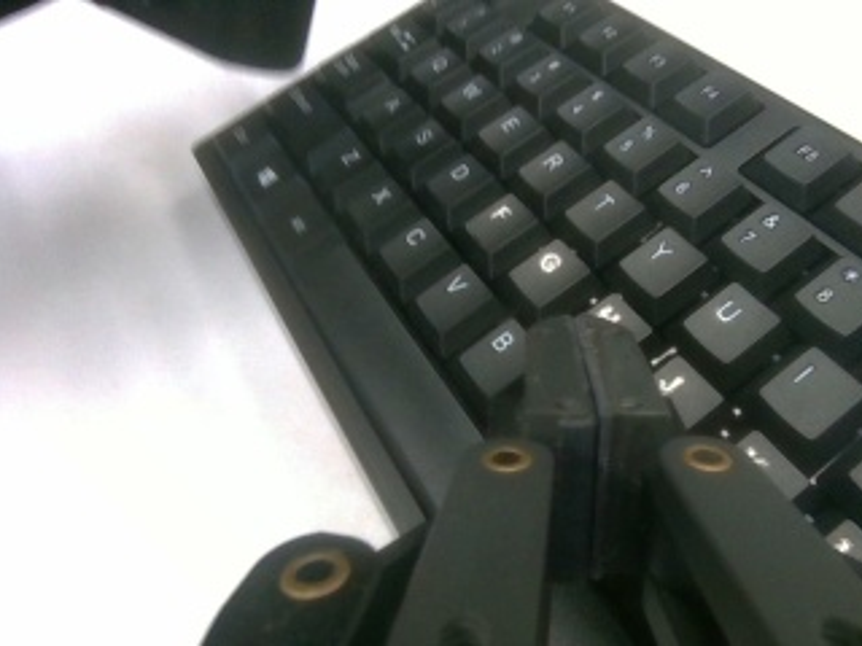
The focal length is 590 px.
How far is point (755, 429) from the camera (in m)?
0.104
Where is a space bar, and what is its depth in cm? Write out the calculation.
Location: (416, 415)
Edges: (357, 391), (421, 352)
Apparent span = √((421 − 357)² + (391 − 352)²) = 75 px
True span ≈ 1.6 cm
Depth = focal length × true span / apparent span = 590 × 1.6 / 75 = 12.6 cm
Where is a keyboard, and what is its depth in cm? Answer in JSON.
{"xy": [521, 168], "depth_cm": 14.7}
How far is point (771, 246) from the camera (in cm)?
11.7
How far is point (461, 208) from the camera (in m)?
0.142
